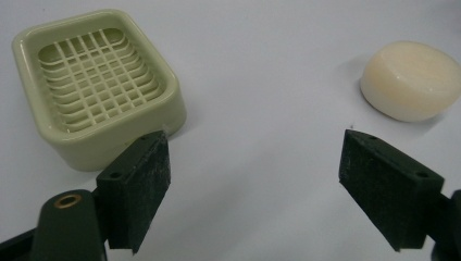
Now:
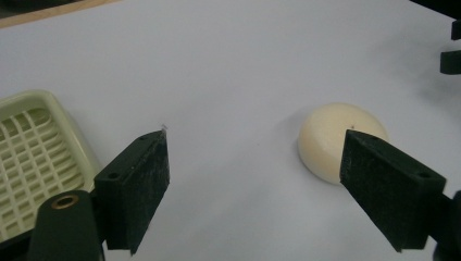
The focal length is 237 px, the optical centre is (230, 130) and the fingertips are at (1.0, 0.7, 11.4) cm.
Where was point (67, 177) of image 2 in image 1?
[150, 94]
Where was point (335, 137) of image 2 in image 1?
[407, 69]
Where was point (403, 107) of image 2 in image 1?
out of view
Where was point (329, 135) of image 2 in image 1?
[400, 67]
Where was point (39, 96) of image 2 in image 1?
[116, 15]
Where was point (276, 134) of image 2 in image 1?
[337, 75]
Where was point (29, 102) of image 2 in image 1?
[106, 21]
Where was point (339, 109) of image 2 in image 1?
[409, 46]
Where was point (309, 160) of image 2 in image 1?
[375, 96]
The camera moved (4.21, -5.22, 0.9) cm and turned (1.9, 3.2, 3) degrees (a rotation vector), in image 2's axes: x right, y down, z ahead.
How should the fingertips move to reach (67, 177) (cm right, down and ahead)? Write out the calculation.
In image 1: (150, 94)
Lens distortion: small
Without the rotation = (150, 94) rotated by (-1.9, -3.2, -3) degrees = (134, 106)
Disparity in y = 106 - 177 = -71 px
Pixels from centre = 106 - 130 = -24 px
Depth = (focal length * move down - pixels from centre * move ahead) / disparity = (237 * (-5.22) - (-24) * 0.9) / (-71) = (-1237.14 - (-21.6)) / (-71) = -1215.54 / (-71) = 17.1 cm
Right of the camera: about -11.9 cm
Down from the camera: about 3.5 cm
Offset = (right, down, depth) - fingertips = (-11.9, 3.5, 17.1) - (1.0, 0.7, 11.4) = (-12.9, 2.8, 5.7) cm
Between the fingers? no
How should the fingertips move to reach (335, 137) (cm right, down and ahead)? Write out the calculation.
In image 1: (407, 69)
Lens distortion: small
Without the rotation = (407, 69) rotated by (-1.9, -3.2, -3) degrees = (383, 71)
Disparity in y = 71 - 137 = -66 px
Pixels from centre = 71 - 130 = -59 px
Depth = (focal length * move down - pixels from centre * move ahead) / disparity = (237 * (-5.22) - (-59) * 0.9) / (-66) = (-1237.14 - (-53.1)) / (-66) = -1184.04 / (-66) = 17.9 cm
Right of the camera = (x - centre x) * depth / focal length = (335 - 230) * 17.9 / 237 = 7.9 cm
Down from the camera = (y - centre y) * depth / focal length = (137 - 130) * 17.9 / 237 = 0.5 cm
Offset = (right, down, depth) - fingertips = (7.9, 0.5, 17.9) - (1.0, 0.7, 11.4) = (6.9, -0.2, 6.5) cm
Between the fingers? no
